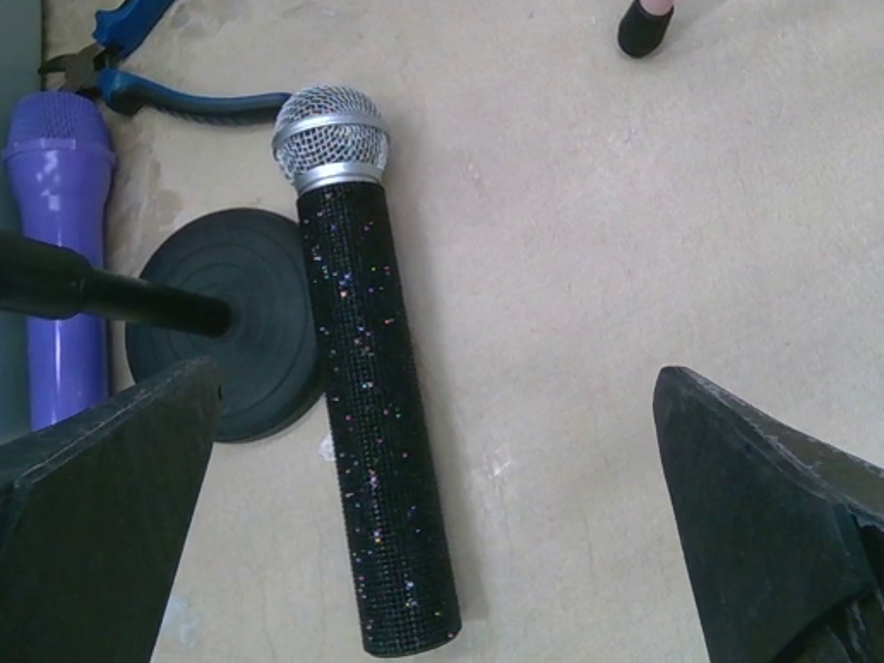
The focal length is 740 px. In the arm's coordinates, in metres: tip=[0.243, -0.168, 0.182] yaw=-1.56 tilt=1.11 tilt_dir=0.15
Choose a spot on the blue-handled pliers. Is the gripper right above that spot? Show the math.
Blue-handled pliers: at (156, 12)
Spot straight below the gripper: (562, 415)
Offset right in the image: about -0.212 m
Offset up in the image: about 0.213 m
Image right, in the arm's axes = (cos(yaw), sin(yaw)) = (cos(-1.56), sin(-1.56)) = (0.011, -1.000)
Image up, in the arm's axes = (-sin(yaw), cos(yaw)) = (1.000, 0.011)
Move = offset right * image right + offset up * image up = -0.212 * (0.011, -1.000) + 0.213 * (1.000, 0.011) = (0.211, 0.214) m
Target = tip + move = (0.243, -0.168) + (0.211, 0.214) = (0.454, 0.046) m
Length of the move = sqrt(0.211^2 + 0.214^2) = 0.301 m
Lined up (within 0.02 m)? 0.301 >= 0.02, so no
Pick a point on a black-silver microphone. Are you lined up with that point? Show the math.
Black-silver microphone: at (379, 406)
Spot straight below the gripper: (562, 415)
Offset right in the image: about -0.067 m
Offset up in the image: about 0.002 m
Image right, in the arm's axes = (cos(yaw), sin(yaw)) = (cos(-1.56), sin(-1.56)) = (0.011, -1.000)
Image up, in the arm's axes = (-sin(yaw), cos(yaw)) = (1.000, 0.011)
Move = offset right * image right + offset up * image up = -0.067 * (0.011, -1.000) + 0.002 * (1.000, 0.011) = (0.001, 0.067) m
Target = tip + move = (0.243, -0.168) + (0.001, 0.067) = (0.244, -0.101) m
Length of the move = sqrt(0.001^2 + 0.067^2) = 0.067 m
Lined up (within 0.02 m)? 0.067 >= 0.02, so no
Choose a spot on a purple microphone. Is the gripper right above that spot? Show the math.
Purple microphone: at (62, 197)
Spot straight below the gripper: (562, 415)
Offset right in the image: about -0.227 m
Offset up in the image: about 0.099 m
Image right, in the arm's axes = (cos(yaw), sin(yaw)) = (cos(-1.56), sin(-1.56)) = (0.011, -1.000)
Image up, in the arm's axes = (-sin(yaw), cos(yaw)) = (1.000, 0.011)
Move = offset right * image right + offset up * image up = -0.227 * (0.011, -1.000) + 0.099 * (1.000, 0.011) = (0.097, 0.228) m
Target = tip + move = (0.243, -0.168) + (0.097, 0.228) = (0.340, 0.060) m
Length of the move = sqrt(0.097^2 + 0.228^2) = 0.248 m
Lined up (within 0.02 m)? 0.248 >= 0.02, so no
